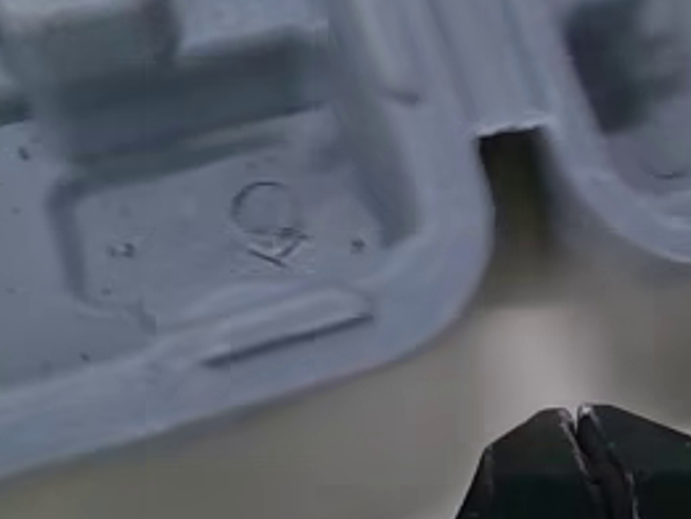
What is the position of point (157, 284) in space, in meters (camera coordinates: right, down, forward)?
(-0.020, 0.003, 0.117)

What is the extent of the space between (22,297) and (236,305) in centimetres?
2.5

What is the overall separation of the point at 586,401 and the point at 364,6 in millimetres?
52

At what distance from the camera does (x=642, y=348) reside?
12.1cm

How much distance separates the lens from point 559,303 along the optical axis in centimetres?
12.1

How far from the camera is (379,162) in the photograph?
0.394ft

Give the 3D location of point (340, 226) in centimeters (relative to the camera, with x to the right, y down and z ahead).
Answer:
(0.0, -0.4, 12.1)

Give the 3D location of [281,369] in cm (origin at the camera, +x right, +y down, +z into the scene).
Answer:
(-0.6, 1.1, 10.3)

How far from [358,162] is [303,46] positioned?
0.015m

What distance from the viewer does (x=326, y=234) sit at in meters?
0.120

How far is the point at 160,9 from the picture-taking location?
0.119 meters

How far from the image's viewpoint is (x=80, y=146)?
0.120m

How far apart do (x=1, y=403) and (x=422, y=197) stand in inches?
1.86

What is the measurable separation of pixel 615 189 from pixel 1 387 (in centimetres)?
6.8

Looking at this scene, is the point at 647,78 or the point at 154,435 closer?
the point at 154,435

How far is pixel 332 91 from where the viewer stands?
4.92 inches

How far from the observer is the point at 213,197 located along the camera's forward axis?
12.1 centimetres

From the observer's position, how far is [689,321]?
0.122m
